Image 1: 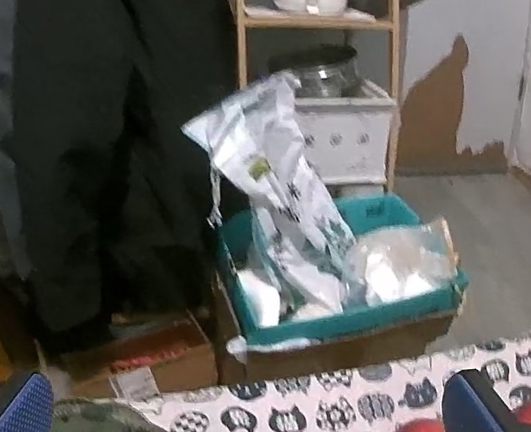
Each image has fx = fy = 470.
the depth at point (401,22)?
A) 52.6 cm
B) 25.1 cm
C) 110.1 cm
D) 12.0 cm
C)
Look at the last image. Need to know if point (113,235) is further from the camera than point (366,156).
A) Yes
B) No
B)
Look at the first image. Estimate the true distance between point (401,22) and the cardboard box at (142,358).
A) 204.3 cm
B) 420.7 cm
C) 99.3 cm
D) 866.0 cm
C)
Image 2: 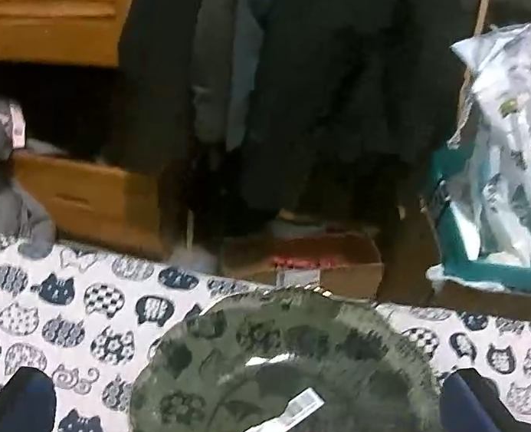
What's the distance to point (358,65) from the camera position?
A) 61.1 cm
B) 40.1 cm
A)
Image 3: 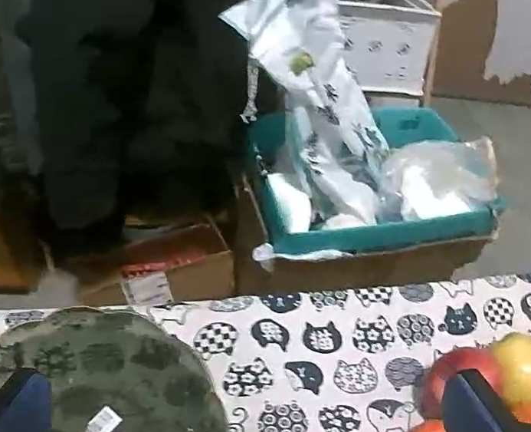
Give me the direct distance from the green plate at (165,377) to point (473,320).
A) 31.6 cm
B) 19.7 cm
A)
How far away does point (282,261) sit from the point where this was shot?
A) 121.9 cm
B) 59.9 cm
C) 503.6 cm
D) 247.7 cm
B)
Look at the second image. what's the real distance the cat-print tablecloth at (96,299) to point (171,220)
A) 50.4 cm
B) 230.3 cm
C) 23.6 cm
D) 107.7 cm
A)
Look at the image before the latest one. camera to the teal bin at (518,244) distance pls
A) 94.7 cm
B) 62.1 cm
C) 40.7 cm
B)
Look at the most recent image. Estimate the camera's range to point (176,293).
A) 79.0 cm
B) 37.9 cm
A)
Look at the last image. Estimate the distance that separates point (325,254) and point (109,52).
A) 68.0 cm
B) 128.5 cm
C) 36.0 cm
C)
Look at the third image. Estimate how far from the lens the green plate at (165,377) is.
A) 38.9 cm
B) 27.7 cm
A)
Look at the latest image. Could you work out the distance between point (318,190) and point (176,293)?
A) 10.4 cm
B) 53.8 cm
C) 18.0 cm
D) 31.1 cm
D)
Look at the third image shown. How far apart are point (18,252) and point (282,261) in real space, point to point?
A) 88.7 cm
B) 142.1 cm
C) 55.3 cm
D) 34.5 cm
C)
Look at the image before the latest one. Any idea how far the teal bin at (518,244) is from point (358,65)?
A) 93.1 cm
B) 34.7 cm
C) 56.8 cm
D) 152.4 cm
B)
